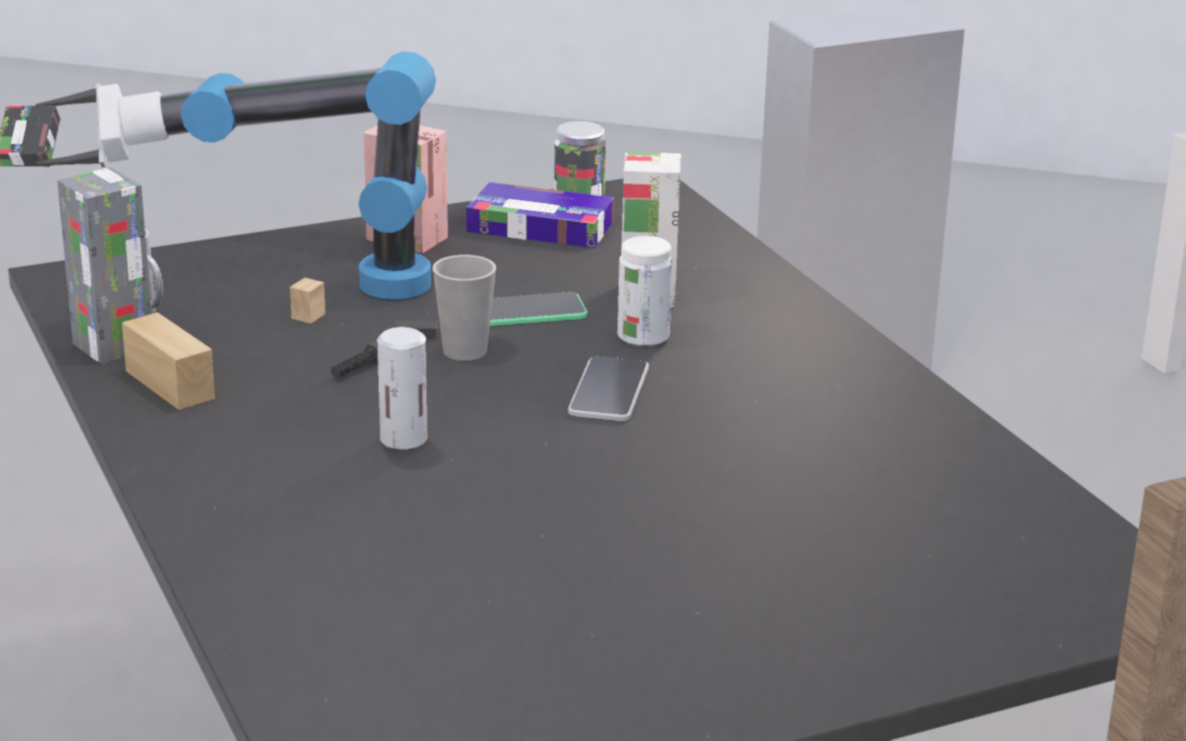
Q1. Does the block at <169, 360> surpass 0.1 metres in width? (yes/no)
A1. no

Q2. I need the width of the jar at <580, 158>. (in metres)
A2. ~0.07 metres

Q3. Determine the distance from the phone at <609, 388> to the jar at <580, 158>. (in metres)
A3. ~0.58 metres

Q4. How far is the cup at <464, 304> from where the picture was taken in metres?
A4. ~2.61 metres

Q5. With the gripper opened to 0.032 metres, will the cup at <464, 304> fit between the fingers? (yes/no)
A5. no

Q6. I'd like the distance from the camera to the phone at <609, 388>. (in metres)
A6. ~2.58 metres

